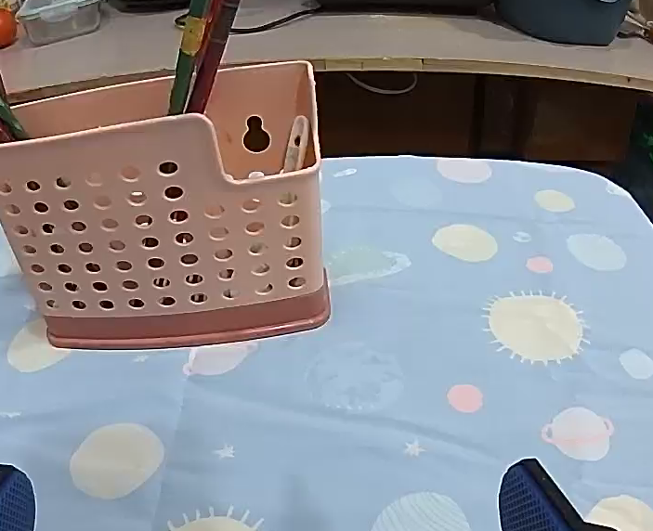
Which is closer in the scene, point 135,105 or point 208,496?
point 208,496

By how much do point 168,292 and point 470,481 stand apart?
0.632 feet

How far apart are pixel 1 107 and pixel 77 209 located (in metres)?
0.082

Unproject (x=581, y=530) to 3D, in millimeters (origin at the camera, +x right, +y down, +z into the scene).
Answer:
(41, 40, 77)

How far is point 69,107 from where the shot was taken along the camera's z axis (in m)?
0.306

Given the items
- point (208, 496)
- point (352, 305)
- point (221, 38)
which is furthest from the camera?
point (352, 305)

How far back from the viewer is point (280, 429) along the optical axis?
28.8 centimetres

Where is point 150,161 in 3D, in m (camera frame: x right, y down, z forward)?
(-0.084, -0.051, 0.266)

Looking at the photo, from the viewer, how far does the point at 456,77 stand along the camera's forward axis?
77.3 centimetres

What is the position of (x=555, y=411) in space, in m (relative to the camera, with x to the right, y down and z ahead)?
(0.126, 0.077, 0.289)

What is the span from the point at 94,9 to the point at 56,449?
76.3cm

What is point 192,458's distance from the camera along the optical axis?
27.5 cm

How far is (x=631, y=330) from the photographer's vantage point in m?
0.335

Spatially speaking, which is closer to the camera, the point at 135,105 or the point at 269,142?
the point at 135,105

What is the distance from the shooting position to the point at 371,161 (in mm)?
505

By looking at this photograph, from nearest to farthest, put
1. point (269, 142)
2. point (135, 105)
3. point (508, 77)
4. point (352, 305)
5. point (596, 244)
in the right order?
point (135, 105)
point (269, 142)
point (352, 305)
point (596, 244)
point (508, 77)

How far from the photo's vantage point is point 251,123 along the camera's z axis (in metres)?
0.325

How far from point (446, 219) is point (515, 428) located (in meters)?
0.192

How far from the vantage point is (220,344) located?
0.338 meters

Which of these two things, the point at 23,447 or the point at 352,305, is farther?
the point at 352,305

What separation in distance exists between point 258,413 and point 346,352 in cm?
6.4

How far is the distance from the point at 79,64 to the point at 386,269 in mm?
553

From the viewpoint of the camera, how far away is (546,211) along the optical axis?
0.444 meters
